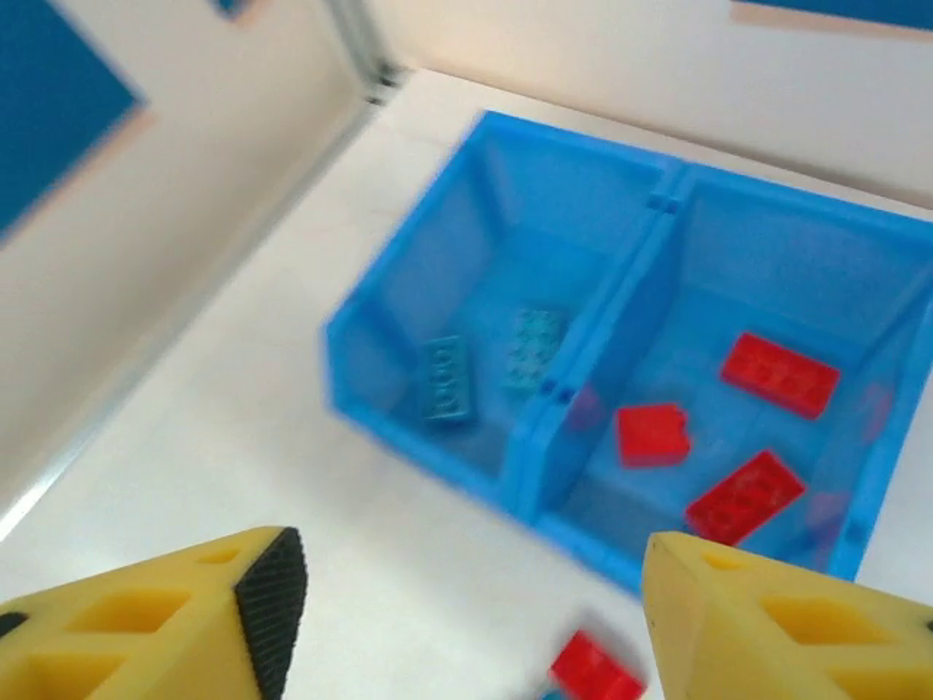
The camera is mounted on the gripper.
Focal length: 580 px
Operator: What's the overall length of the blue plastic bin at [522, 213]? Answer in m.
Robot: I'd guess 0.241 m.
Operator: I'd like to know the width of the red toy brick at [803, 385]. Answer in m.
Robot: 0.036 m wide.
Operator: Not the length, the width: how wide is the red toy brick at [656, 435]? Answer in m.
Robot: roughly 0.041 m
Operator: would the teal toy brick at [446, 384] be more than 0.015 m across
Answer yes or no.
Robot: Yes.
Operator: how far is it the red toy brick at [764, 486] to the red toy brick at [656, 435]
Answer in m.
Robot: Roughly 0.068 m in a straight line.
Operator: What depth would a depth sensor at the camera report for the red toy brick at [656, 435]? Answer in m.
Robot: About 0.360 m from the camera.
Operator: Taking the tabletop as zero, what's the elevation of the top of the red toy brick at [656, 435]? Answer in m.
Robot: Its top is 0.035 m up.
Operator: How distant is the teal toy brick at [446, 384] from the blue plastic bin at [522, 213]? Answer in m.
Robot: Roughly 0.162 m in a straight line.
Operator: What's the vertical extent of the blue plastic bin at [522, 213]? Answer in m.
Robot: It stands 0.112 m high.
